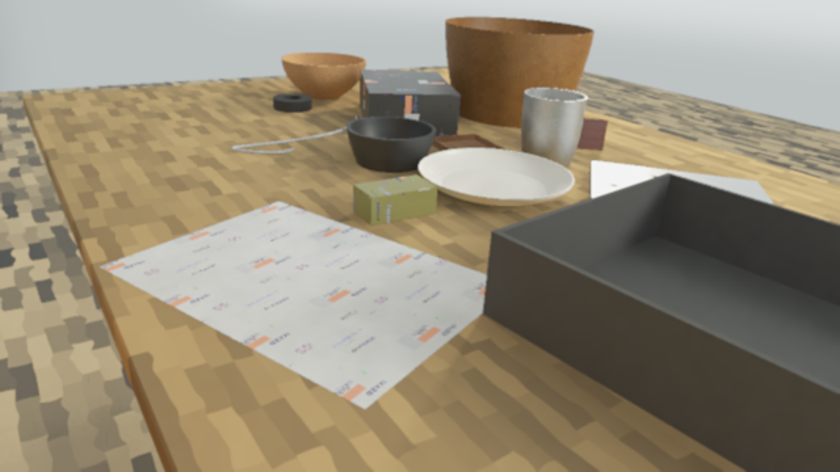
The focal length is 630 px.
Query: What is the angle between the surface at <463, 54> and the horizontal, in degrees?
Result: 82 deg.
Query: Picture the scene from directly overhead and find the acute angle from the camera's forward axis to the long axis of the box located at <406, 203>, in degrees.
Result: 56 deg.
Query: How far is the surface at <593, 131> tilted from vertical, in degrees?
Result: 0 deg.
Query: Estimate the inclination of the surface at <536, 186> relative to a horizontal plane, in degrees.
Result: 2 deg.
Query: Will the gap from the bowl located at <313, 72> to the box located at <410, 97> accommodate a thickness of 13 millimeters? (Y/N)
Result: Y.
